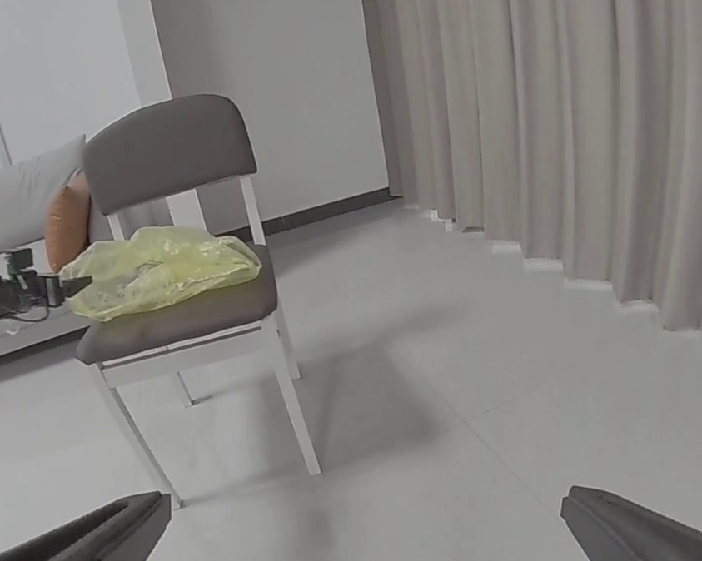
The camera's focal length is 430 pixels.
Question: Report the depth value at the surface at (200, 508). Answer in metres. Digits only.
Answer: 0.85

Question: Compute the depth of the surface at (578, 194) in camera coordinates. Answer in metres. Digits only.
Answer: 1.25

Question: Depth comparison between the surface at (281, 59) and the surface at (120, 66): which is farther?
Answer: surface at (281, 59)

Question: camera to the surface at (71, 275) distance pls
Answer in metres. Digits only.
Answer: 0.66

Question: What depth would a depth sensor at the camera report for the surface at (632, 319)? Answer in metres. Digits only.
Answer: 1.14

Question: Report the depth value at the surface at (87, 105). Answer in metres. Digits only.
Answer: 1.86

